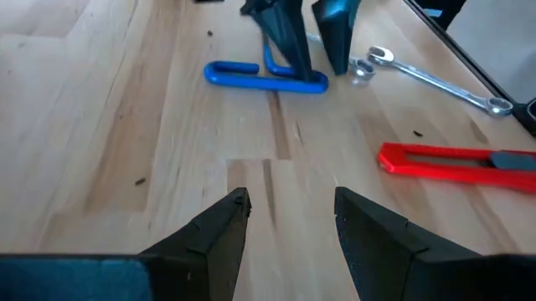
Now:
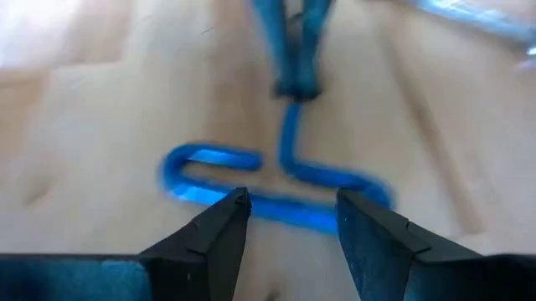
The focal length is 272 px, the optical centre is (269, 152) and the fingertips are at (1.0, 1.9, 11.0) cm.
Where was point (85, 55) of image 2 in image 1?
[34, 30]
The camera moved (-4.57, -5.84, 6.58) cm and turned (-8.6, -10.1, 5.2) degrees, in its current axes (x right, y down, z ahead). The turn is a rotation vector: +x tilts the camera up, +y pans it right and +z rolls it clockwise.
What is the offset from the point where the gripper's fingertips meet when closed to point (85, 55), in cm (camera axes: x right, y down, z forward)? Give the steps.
Match in image 1: (34, 30)
Lens distortion: small
Corrected for the turn = (34, 30) rotated by (8.6, 10.1, -5.2) degrees = (84, 16)
Disparity in y = 16 − 55 = -39 px
Pixels from centre = 16 − 152 = -136 px
Depth = (focal length × move down − pixels from centre × move ahead) ÷ disparity = (272 × (-5.84) − (-136) × 6.58) ÷ (-39) = (-1588.48 − (-894.88)) ÷ (-39) = -693.6 ÷ (-39) = 17.8 cm
Right of the camera ≈ -12.2 cm
Down from the camera ≈ -6.5 cm
From the fingertips = (right, down, depth) − fingertips = (-12.2, -6.5, 17.8) − (1.0, 1.9, 11.0) = (-13.2, -8.4, 6.8) cm
Between the fingers? no
